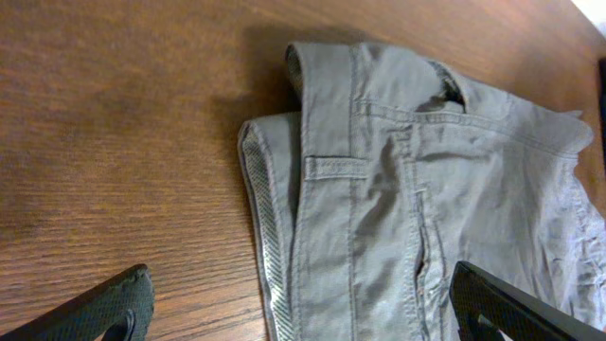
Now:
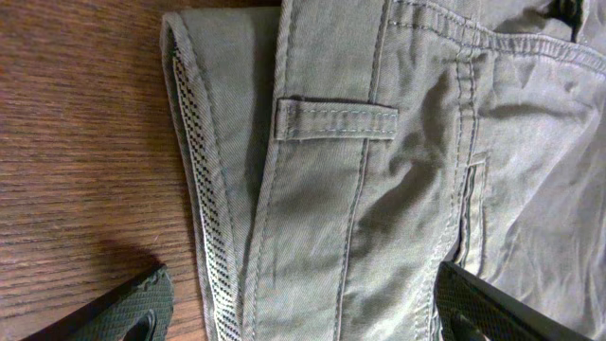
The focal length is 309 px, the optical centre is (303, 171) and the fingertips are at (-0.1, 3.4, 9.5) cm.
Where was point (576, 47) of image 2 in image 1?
[468, 116]
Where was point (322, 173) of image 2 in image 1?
[330, 199]
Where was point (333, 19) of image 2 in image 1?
[326, 115]
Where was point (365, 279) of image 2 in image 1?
[366, 271]
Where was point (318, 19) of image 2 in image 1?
[319, 116]
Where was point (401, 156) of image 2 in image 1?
[373, 188]
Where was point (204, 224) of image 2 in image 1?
[263, 237]
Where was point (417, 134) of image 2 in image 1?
[380, 174]
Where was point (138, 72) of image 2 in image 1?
[225, 151]
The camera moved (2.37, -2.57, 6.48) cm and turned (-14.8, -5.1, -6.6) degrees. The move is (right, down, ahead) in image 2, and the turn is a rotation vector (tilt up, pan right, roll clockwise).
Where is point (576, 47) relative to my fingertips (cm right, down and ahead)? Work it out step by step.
In image 1: (468, 116)
Lens distortion: small
With the camera's turn undone = (468, 116) rotated by (14.8, 5.1, 6.6) degrees = (531, 47)
Shift in x = 531 - 576 = -45 px
Pixels from centre = 531 - 303 = 228 px
Depth = (focal length * move right - pixels from centre * move ahead) / shift = (309 * 2.37 - 228 * 6.48) / (-45) = (732.33 - 1477.44) / (-45) = -745.11 / (-45) = 16.6 cm
Right of the camera ≈ 14.9 cm
Down from the camera ≈ -6.7 cm
Offset = (right, down, depth) - fingertips = (14.9, -6.7, 16.6) - (-0.1, 3.4, 9.5) = (15.0, -10.1, 7.1) cm
Between the fingers? no
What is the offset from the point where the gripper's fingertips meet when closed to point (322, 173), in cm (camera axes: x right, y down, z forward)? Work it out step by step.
In image 1: (330, 199)
Lens distortion: small
With the camera's turn undone = (330, 199) rotated by (14.8, 5.1, 6.6) degrees = (360, 123)
Shift in y = 123 - 173 = -50 px
Pixels from centre = 123 - 171 = -48 px
Depth = (focal length * move down - pixels from centre * move ahead) / shift = (309 * (-2.57) - (-48) * 6.48) / (-50) = (-794.13 - (-311.04)) / (-50) = -483.09 / (-50) = 9.7 cm
Right of the camera = (x - centre x) * depth / focal length = (322 - 303) * 9.7 / 309 = 0.6 cm
Down from the camera = (y - centre y) * depth / focal length = (173 - 171) * 9.7 / 309 = 0.1 cm
Offset = (right, down, depth) - fingertips = (0.6, 0.1, 9.7) - (-0.1, 3.4, 9.5) = (0.7, -3.3, 0.2) cm
Between the fingers? no
